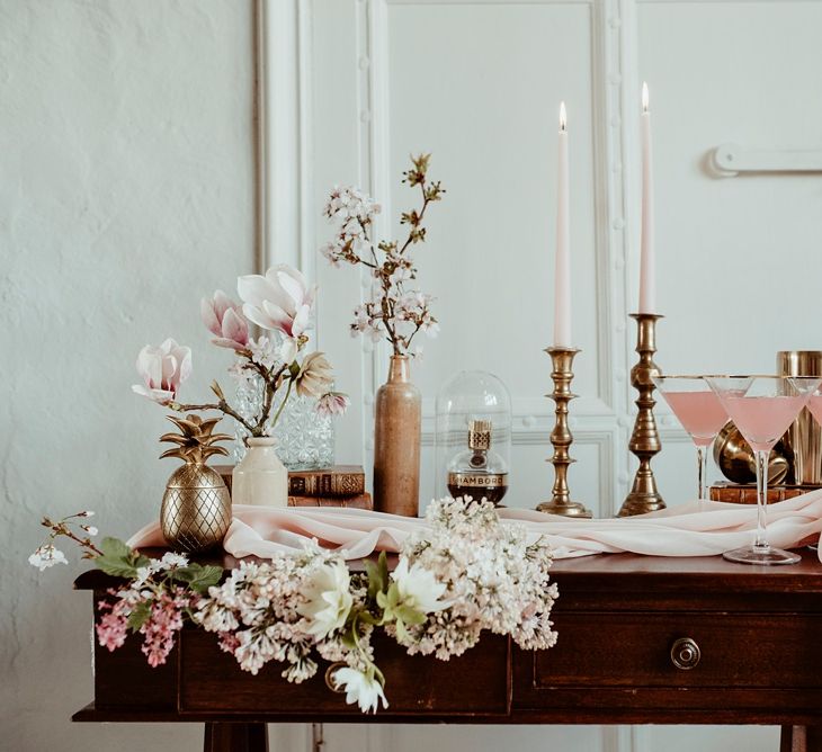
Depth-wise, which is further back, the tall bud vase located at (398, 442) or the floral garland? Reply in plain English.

The farther one is the tall bud vase.

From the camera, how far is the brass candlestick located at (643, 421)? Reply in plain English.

Roughly 5.1 feet.

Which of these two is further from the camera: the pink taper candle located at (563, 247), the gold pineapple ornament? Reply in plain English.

The pink taper candle sits farther back.

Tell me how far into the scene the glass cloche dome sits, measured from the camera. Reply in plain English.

It's about 5.1 feet away.

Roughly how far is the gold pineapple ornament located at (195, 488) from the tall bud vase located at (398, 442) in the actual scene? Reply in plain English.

It's about 0.9 feet.

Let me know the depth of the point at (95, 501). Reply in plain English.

Estimated at 5.5 feet.

